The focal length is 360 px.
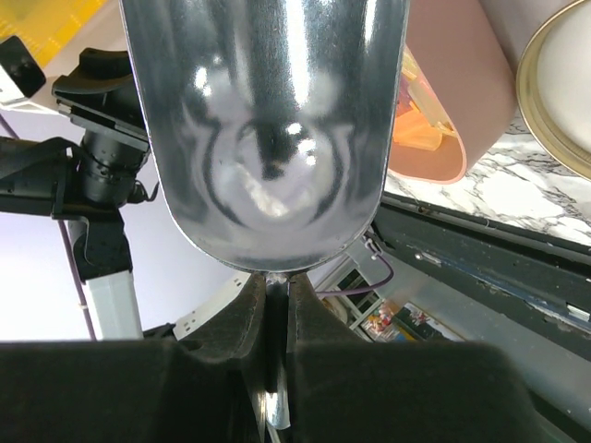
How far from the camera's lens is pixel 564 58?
0.139m

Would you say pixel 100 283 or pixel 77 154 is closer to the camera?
pixel 77 154

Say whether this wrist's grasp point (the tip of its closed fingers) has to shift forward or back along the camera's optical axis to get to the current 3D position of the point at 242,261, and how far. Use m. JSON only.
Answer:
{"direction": "back", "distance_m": 0.043}

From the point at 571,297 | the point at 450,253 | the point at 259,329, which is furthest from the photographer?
the point at 450,253

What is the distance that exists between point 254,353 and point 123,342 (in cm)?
3.3

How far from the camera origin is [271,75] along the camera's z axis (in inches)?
3.11

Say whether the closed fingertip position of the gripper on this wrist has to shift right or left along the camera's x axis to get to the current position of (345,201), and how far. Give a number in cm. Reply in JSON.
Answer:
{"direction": "right", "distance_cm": 1.9}

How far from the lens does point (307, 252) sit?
4.13 inches

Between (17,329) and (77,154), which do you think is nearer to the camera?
(77,154)

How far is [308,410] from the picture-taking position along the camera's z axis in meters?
0.031

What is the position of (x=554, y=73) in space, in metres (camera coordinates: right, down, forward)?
(0.105, -0.061, 0.146)

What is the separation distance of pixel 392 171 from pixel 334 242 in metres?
0.145

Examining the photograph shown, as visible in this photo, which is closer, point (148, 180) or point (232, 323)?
point (232, 323)

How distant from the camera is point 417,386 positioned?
0.103ft

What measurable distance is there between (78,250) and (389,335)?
75.1cm

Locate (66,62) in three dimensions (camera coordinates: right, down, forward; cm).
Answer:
(-43.7, -30.5, 67.8)

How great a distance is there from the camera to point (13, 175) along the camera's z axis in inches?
13.03

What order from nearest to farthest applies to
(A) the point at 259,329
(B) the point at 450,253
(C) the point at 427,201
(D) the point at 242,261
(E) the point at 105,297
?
(A) the point at 259,329 → (D) the point at 242,261 → (C) the point at 427,201 → (B) the point at 450,253 → (E) the point at 105,297

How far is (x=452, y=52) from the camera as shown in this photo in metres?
0.143

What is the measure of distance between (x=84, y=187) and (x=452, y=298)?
475mm

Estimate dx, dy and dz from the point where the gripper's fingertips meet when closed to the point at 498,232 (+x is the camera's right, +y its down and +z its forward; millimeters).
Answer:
(163, -13, 133)

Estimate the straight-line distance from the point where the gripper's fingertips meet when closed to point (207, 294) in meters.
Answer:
0.782

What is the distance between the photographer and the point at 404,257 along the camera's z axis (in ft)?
1.759

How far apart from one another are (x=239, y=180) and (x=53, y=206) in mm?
356

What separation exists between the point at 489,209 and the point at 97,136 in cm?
34.8

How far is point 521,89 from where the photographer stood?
153mm

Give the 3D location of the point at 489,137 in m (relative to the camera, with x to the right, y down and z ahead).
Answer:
(0.088, -0.040, 0.165)
